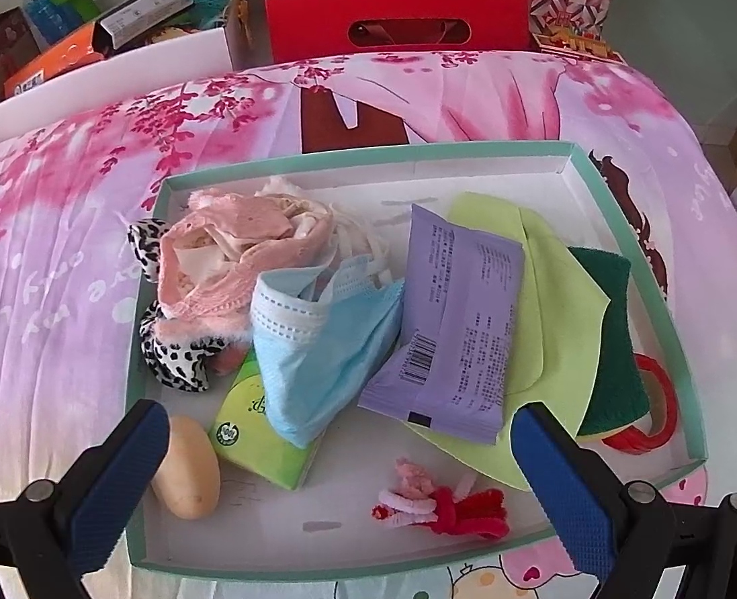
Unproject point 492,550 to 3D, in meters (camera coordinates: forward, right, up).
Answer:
(0.153, 0.057, -0.111)

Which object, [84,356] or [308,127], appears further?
[308,127]

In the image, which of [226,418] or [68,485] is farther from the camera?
[226,418]

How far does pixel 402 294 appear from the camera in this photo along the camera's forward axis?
186 mm

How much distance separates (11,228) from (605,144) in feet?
1.699

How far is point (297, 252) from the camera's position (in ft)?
0.489

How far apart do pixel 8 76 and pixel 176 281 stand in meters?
0.642

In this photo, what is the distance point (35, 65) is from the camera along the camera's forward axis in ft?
1.040

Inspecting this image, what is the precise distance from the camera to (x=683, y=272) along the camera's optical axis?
239mm

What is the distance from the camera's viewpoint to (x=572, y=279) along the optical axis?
0.176 m

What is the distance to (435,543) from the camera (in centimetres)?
17.0

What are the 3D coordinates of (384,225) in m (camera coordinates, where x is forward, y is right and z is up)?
(0.252, 0.010, 0.046)

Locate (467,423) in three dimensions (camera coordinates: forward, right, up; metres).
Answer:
(0.165, 0.042, -0.052)

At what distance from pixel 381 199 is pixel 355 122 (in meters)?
0.087

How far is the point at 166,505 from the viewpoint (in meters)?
0.155

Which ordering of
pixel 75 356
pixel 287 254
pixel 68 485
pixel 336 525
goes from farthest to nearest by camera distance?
pixel 75 356 → pixel 336 525 → pixel 287 254 → pixel 68 485

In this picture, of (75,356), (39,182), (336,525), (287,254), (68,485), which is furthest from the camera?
(39,182)

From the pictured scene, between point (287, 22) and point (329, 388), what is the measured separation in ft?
1.351

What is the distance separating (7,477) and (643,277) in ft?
1.357

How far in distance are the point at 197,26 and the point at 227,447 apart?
1.748ft

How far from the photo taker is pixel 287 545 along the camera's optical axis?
0.169 m

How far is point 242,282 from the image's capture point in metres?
0.135
